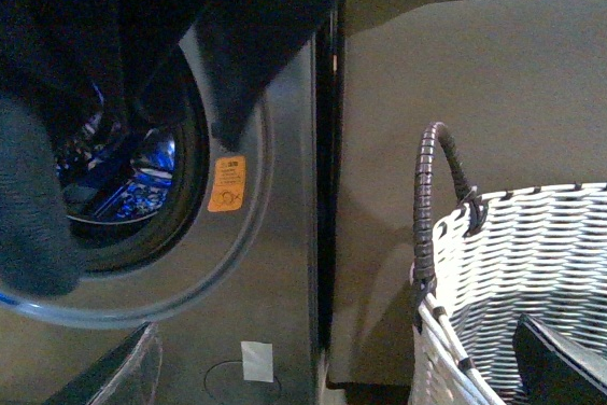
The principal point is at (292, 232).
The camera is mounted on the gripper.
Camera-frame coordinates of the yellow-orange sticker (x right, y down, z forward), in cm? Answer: (-6.8, -5.2, 45.6)
